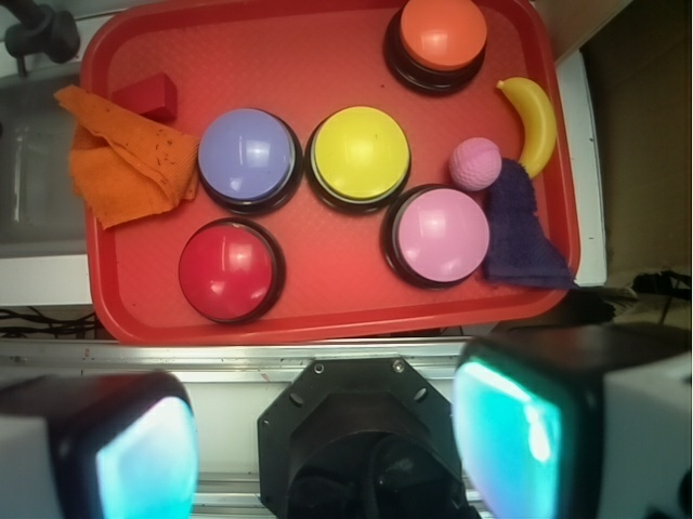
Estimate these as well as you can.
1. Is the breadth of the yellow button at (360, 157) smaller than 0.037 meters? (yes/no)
No.
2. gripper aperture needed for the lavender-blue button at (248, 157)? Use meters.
0.074 meters.
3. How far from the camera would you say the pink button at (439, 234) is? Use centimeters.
26.9 centimeters.
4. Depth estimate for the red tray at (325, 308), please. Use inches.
11.8 inches.
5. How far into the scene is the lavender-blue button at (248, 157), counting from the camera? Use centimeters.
26.4 centimeters.
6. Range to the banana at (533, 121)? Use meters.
0.293 meters.
